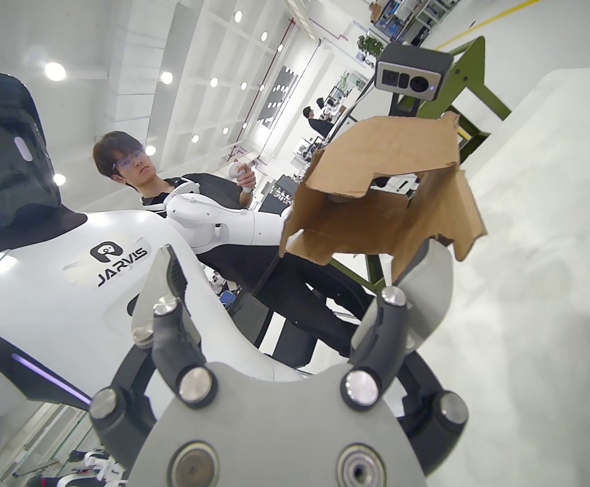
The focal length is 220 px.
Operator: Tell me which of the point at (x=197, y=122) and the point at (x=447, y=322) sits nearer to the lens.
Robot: point at (x=447, y=322)
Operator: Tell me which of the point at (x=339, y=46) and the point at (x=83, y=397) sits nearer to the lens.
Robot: point at (x=83, y=397)
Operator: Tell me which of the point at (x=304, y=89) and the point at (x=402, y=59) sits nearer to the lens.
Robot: point at (x=402, y=59)
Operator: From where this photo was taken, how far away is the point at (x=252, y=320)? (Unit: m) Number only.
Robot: 1.35
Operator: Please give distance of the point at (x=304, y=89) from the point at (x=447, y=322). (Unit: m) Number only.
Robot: 6.85
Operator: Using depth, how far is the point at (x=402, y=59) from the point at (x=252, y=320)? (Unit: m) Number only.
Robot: 1.39
